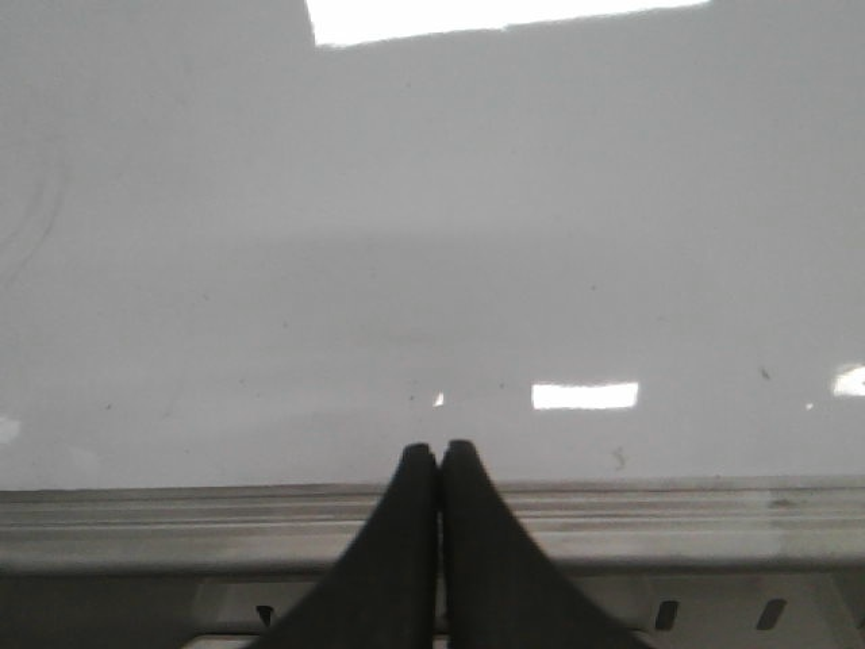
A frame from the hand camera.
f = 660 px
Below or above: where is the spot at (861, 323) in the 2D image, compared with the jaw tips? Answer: Above
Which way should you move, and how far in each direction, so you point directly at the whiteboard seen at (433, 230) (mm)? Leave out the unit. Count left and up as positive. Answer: +1, +30
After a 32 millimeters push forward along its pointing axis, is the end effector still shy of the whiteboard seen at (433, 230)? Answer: Yes
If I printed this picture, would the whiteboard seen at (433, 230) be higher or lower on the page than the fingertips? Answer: Higher
